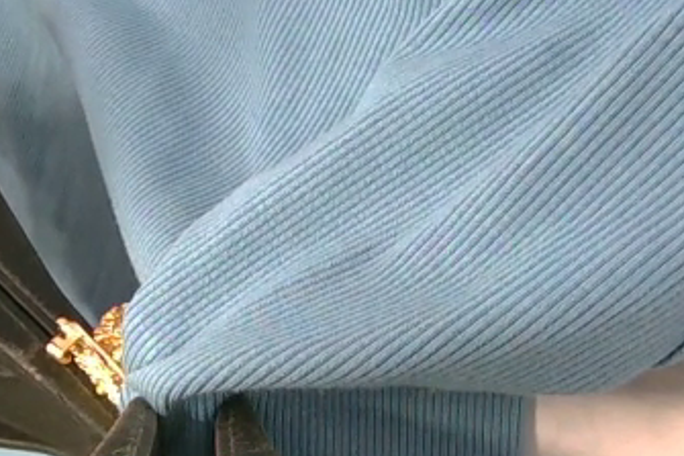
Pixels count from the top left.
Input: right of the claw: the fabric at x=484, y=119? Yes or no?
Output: yes
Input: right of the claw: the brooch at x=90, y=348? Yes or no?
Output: no
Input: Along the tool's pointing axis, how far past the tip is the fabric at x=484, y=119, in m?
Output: ~0.022 m
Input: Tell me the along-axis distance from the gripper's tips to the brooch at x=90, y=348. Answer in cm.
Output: ~2.1 cm
